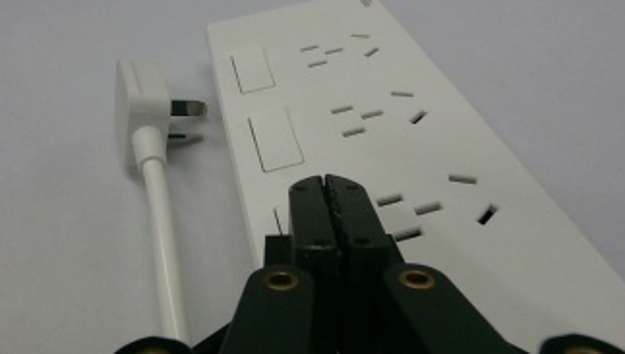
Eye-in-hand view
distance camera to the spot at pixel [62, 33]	10.3 in
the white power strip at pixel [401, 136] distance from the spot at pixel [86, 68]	7.4 in
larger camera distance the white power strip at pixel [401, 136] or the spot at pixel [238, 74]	the spot at pixel [238, 74]
